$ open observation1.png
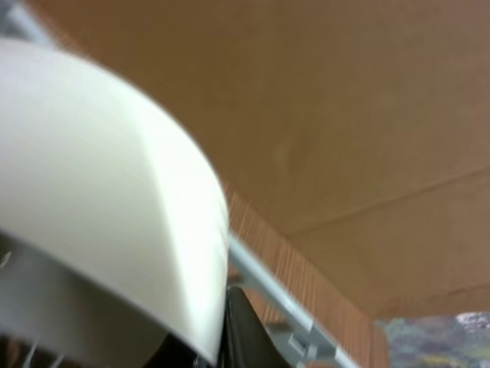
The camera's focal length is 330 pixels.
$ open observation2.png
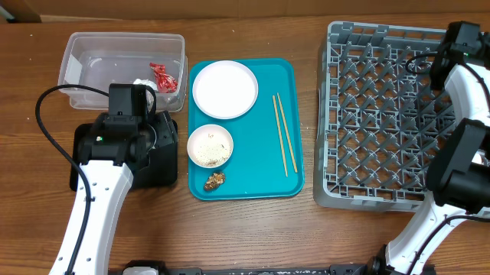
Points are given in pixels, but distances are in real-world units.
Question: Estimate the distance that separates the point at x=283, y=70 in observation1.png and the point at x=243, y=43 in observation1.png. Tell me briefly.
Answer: Straight line: 4.0cm.

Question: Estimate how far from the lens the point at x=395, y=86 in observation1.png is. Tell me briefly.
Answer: Somewhere near 27.6cm.

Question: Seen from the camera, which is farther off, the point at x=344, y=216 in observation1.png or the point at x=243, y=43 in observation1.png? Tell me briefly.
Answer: The point at x=344, y=216 in observation1.png is further.

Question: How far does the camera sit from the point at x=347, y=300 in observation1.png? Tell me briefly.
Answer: Around 47.0cm.

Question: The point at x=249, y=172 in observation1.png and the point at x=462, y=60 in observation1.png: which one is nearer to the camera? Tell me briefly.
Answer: The point at x=462, y=60 in observation1.png is closest.

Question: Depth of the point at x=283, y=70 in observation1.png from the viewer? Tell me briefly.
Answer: Around 28.0cm.

